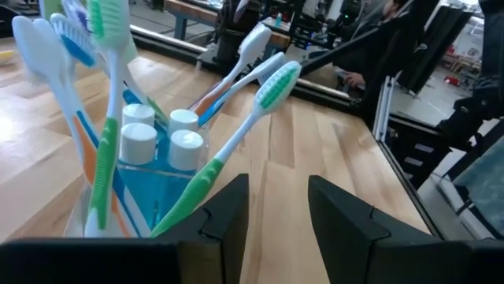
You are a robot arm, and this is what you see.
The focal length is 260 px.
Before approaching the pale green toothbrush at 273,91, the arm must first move 0.00 metres left and 0.04 metres up.
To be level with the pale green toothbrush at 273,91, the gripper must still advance 0.03 metres.
